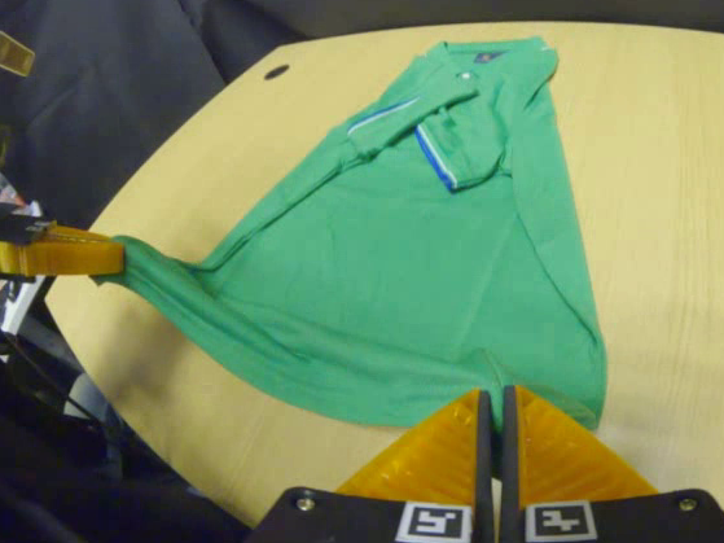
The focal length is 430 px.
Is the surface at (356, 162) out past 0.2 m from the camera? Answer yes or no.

Yes

